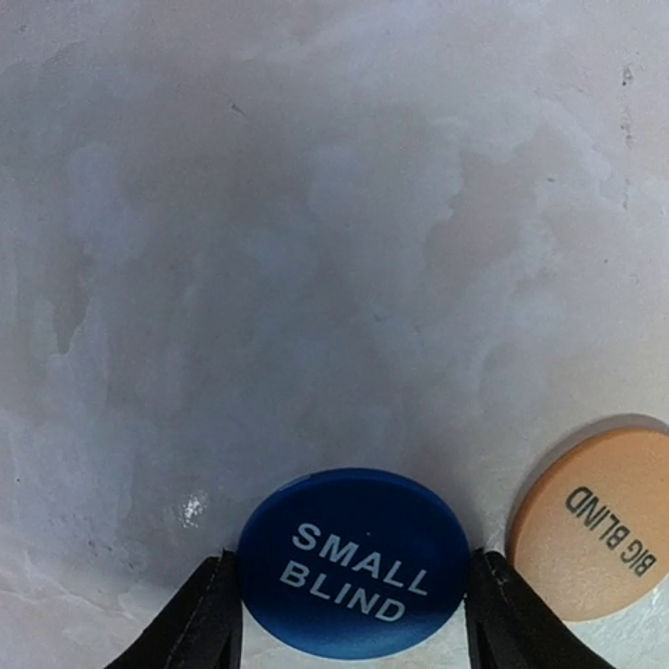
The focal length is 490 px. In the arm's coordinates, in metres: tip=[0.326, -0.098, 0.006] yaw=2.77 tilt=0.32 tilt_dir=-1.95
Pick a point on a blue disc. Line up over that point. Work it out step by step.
Blue disc: at (351, 558)
Spot straight below the gripper: (351, 579)
Gap right in the picture: about 0.001 m
Gap up in the picture: about 0.008 m
Picture right, in the arm's axes = (cos(yaw), sin(yaw)) = (cos(2.77), sin(2.77)) = (-0.932, 0.363)
Picture up, in the arm's axes = (-sin(yaw), cos(yaw)) = (-0.363, -0.932)
Move = gap right * picture right + gap up * picture up = 0.001 * (-0.932, 0.363) + 0.008 * (-0.363, -0.932) = (-0.004, -0.007) m
Goal = tip + move = (0.326, -0.098) + (-0.004, -0.007) = (0.322, -0.105) m
Length of the move = sqrt((-0.004)^2 + (-0.007)^2) = 0.008 m
Already lined up (within 0.02 m)? 0.008 < 0.02, so yes
